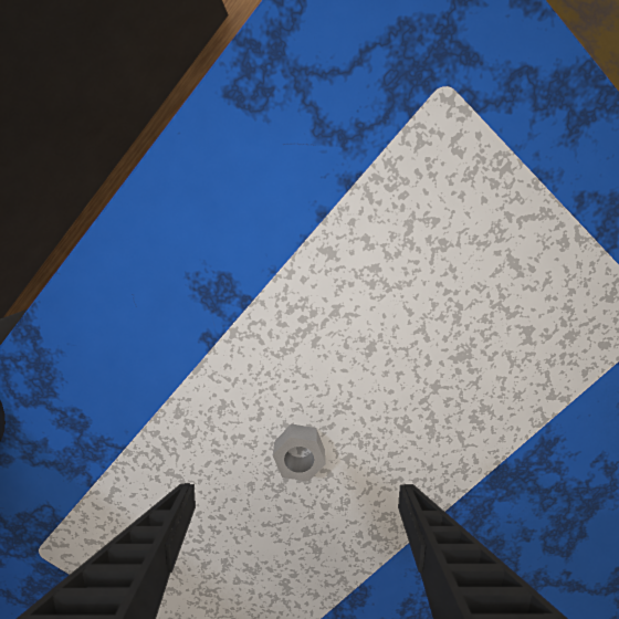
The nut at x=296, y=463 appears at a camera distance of 27.9 centimeters.
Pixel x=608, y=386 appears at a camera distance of 27.2 centimeters.
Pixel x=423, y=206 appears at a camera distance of 24.1 centimeters.
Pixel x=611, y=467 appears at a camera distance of 28.9 centimeters.
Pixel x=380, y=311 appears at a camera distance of 25.8 centimeters.
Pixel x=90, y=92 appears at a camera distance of 66.7 centimeters.
